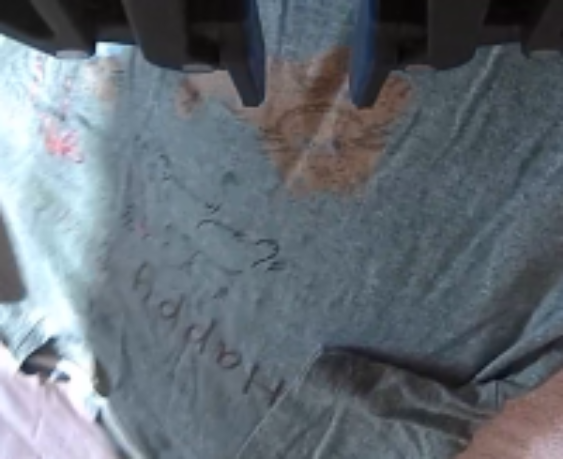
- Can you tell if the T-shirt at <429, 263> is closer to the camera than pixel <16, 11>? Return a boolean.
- false
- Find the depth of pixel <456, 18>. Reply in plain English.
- Looking through the camera, pixel <456, 18> is about 80 millimetres away.
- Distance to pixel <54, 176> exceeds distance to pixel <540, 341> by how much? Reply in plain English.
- With pixel <540, 341> set to zero depth, pixel <54, 176> sits at 157 millimetres.
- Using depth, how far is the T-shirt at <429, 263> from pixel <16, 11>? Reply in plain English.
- Straight-line distance, the T-shirt at <429, 263> to pixel <16, 11>: 174 millimetres.
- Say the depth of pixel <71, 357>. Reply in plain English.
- The estimated depth of pixel <71, 357> from the camera is 401 millimetres.
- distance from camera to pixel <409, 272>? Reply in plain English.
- The depth of pixel <409, 272> is 220 millimetres.
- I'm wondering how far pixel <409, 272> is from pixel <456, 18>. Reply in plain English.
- As the crow flies, pixel <456, 18> to pixel <409, 272> is 151 millimetres.
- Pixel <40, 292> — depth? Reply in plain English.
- Pixel <40, 292> sits 405 millimetres from the camera.
